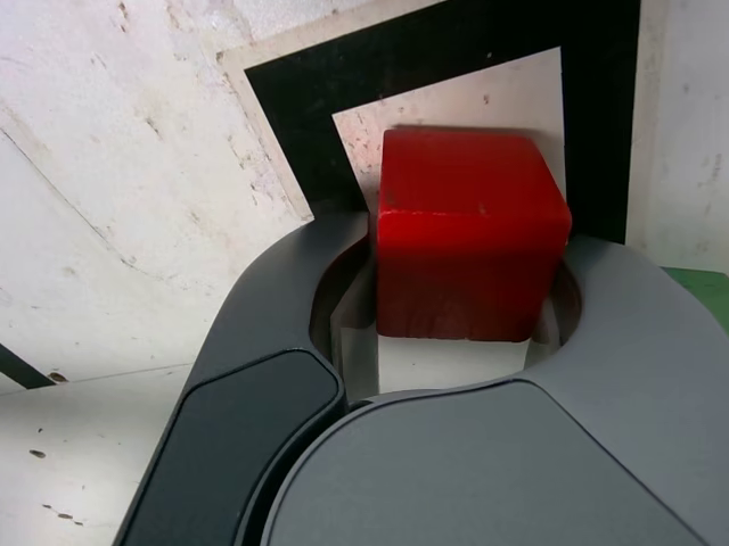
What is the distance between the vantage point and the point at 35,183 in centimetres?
14.2

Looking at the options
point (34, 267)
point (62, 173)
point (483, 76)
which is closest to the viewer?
point (483, 76)

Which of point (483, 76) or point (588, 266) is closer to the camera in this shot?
point (588, 266)

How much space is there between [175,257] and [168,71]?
6.8 centimetres

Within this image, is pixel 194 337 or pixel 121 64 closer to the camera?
pixel 121 64

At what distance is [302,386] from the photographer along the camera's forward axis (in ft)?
0.23

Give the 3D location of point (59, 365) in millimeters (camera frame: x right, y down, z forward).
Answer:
(-146, 45, 214)

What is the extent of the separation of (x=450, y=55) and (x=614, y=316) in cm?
7.3

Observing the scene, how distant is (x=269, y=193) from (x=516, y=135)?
0.245ft

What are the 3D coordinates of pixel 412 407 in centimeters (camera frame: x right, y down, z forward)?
(0.7, 1.9, 6.2)

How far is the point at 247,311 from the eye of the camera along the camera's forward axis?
0.08 metres

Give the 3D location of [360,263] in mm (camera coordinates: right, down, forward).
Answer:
(0, -2, 101)

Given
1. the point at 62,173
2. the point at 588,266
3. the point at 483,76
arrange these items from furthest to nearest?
the point at 62,173 → the point at 483,76 → the point at 588,266

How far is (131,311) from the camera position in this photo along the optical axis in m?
0.18

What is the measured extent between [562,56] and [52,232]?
16.9cm

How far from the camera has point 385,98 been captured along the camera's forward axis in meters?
0.12

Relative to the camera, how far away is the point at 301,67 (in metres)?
0.11

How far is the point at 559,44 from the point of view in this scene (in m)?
0.10

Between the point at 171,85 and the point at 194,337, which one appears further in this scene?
the point at 194,337

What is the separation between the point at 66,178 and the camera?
14.0 cm

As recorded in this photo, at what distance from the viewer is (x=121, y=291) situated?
17.5cm

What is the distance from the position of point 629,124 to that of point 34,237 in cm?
19.5

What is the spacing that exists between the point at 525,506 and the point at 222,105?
11.6 centimetres
